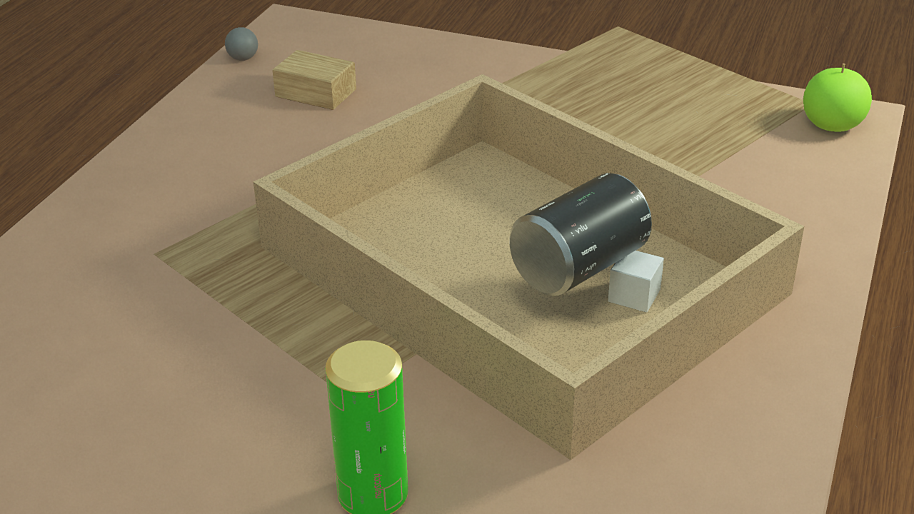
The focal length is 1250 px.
Seen from the camera, the block @ <314, 79> lies at a depth of 1.41 m.
The depth of pixel <899, 376> exceeds that of the can @ <580, 233> by 1.08 m.
The distance from the camera to pixel <801, 24> is 3.22 m.
